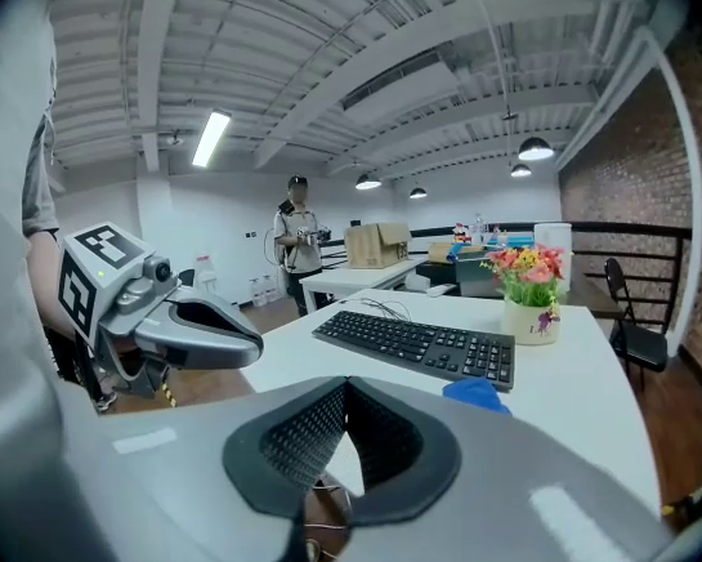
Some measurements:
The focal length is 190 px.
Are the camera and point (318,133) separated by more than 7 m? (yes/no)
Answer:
no
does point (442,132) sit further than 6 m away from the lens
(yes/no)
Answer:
no
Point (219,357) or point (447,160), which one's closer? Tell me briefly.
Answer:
Point (219,357).
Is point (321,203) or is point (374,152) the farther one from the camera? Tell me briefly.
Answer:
Point (321,203) is the farther one.
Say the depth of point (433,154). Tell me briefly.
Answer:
About 4.2 m from the camera.
